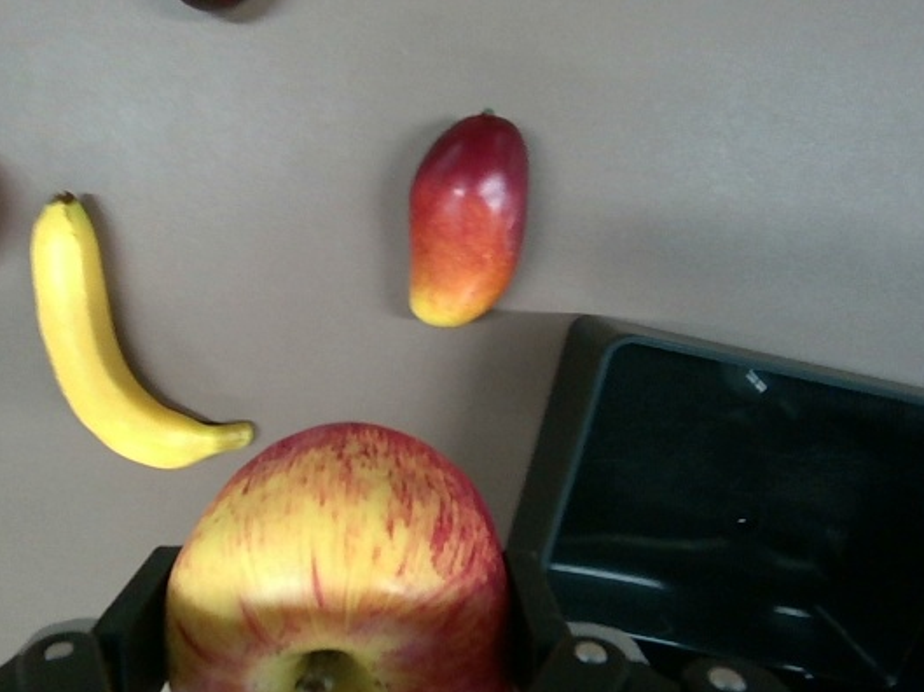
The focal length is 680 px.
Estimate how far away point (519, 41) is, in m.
0.394
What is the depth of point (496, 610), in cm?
12.4
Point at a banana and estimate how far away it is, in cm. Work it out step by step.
Pixel: (119, 411)
Opposite edges: (31, 247), (196, 462)
Size in pixels = √((196 - 31)² + (462 - 247)²) = 271 px
Real size ≈ 16.5 cm
Distance = focal length × real size / size in pixels = 680 × 16.5 / 271 = 41.4 cm
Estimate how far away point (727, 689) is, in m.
0.099
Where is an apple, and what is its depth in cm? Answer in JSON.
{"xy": [339, 596], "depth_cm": 11.4}
